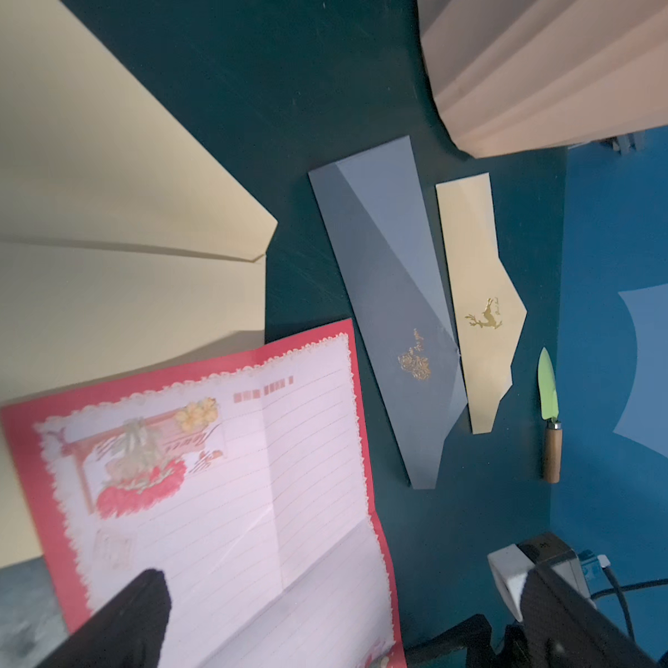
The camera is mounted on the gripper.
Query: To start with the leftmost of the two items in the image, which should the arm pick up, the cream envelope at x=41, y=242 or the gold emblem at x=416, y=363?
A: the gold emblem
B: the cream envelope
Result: B: the cream envelope
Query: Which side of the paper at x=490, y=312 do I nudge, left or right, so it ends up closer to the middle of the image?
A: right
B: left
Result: A: right
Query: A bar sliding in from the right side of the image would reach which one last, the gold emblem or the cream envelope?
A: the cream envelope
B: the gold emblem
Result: A: the cream envelope
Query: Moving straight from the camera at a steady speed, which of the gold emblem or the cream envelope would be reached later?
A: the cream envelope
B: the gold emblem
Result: B: the gold emblem
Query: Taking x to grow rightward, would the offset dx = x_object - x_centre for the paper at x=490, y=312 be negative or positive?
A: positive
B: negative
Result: A: positive
